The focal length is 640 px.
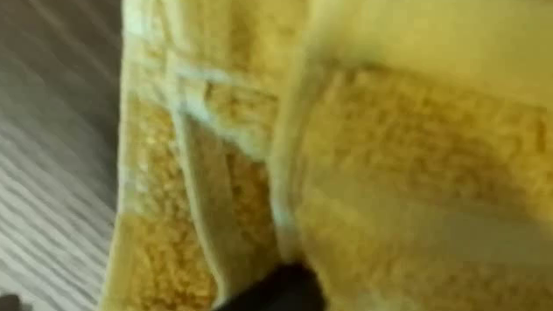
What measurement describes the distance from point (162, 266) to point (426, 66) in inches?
2.80

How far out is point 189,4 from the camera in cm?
11.9

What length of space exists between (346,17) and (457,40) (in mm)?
21

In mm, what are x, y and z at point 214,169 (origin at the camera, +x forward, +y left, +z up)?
(132, 12, -3)

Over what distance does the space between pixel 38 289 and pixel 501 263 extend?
11.0 centimetres

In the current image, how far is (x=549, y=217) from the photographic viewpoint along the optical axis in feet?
0.410

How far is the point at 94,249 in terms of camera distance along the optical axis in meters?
0.158

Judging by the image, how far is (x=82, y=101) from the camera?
140 mm

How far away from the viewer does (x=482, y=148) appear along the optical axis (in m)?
0.122

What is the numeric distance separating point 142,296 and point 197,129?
0.137 ft

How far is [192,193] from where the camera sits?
0.135 meters

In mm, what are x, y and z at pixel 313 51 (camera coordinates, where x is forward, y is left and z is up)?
(120, -7, 20)

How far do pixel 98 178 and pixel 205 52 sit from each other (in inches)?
1.75

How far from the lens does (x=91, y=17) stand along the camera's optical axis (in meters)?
0.132

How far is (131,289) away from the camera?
0.478ft

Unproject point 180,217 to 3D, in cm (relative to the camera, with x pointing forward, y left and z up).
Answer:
(14.0, 2.0, -1.3)

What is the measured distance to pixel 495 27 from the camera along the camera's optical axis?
11.5 centimetres

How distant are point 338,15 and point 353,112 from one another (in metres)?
0.019
